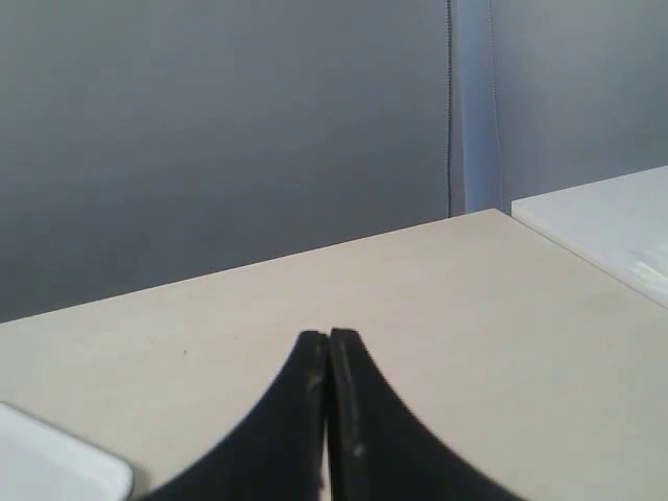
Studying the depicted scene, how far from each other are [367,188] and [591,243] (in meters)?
0.465

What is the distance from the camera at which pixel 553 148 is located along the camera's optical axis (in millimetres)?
888

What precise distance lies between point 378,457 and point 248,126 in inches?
33.41

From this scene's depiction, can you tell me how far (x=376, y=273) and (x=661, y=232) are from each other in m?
0.325

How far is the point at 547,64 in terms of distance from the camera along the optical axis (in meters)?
0.849

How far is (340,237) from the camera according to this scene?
3.289ft

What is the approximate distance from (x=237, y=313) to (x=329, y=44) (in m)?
0.506

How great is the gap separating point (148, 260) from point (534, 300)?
645mm

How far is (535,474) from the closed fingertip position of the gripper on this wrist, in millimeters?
294

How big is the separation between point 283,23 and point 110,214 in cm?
42.3

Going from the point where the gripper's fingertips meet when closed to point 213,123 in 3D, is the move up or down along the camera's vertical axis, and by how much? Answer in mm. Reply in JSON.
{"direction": "up", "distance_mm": 209}

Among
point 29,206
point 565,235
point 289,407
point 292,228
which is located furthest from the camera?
point 292,228

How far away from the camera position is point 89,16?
0.757m

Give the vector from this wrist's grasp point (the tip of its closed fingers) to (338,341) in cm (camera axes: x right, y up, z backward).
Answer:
(0.2, 0.8, 1.2)

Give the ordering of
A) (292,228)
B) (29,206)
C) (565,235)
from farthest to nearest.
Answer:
(292,228)
(29,206)
(565,235)

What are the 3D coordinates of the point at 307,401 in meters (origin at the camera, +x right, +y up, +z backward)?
(-0.004, -0.028, -0.084)

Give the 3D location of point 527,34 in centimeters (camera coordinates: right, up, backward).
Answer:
(32.4, 32.4, -86.2)

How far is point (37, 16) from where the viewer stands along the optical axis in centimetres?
73.9

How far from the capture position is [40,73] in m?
0.764

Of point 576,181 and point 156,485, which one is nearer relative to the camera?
point 156,485

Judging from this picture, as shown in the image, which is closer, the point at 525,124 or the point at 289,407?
the point at 289,407

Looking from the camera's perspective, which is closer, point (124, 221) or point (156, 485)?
point (156, 485)

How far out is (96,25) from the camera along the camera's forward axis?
0.764m

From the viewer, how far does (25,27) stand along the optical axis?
73.9 centimetres

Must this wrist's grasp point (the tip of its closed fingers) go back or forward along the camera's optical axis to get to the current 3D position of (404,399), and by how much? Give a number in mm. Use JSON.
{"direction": "forward", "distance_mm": 306}

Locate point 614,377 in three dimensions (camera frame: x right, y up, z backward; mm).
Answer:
(225, -118, -415)

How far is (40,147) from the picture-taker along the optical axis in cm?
79.5
